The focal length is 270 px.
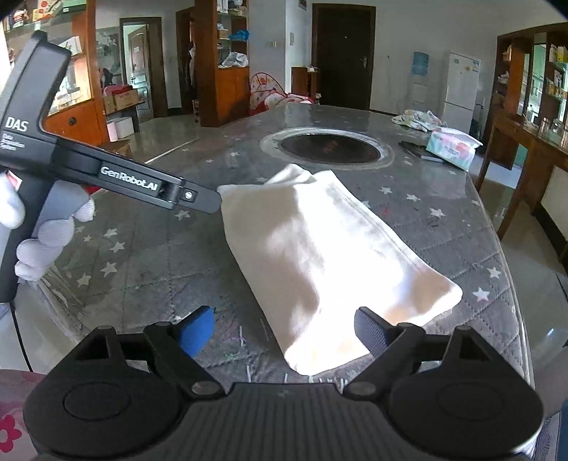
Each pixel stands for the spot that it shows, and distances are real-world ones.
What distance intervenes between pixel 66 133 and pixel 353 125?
2031 mm

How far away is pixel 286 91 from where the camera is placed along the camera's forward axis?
359.3 cm

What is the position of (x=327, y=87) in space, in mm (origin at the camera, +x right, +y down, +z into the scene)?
(766, -2528, 4161)

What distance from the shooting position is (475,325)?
20.2 cm

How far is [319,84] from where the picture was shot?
4179mm

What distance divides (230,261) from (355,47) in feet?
15.486

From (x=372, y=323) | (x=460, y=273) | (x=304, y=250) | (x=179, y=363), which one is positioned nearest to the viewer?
(x=179, y=363)

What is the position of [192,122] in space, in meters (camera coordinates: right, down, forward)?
(-1.426, -1.705, 3.752)

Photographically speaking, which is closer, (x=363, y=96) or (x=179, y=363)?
(x=179, y=363)

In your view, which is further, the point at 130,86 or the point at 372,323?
the point at 130,86

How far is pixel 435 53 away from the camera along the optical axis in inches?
117.18

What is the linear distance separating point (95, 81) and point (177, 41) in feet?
9.423

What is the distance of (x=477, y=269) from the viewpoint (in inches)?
10.44

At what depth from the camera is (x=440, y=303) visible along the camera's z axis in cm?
20.9

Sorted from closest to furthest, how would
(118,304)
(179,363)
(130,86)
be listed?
(179,363)
(118,304)
(130,86)

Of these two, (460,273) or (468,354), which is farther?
(460,273)

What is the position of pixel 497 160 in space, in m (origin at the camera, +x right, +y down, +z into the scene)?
(3.068, -1.064, 2.836)

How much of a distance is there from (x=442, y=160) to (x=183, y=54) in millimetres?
4662

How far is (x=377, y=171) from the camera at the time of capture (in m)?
0.481

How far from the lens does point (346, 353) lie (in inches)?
7.23

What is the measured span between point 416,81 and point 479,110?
1099 mm

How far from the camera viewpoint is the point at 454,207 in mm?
385

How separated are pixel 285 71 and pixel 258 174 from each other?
12.165 feet
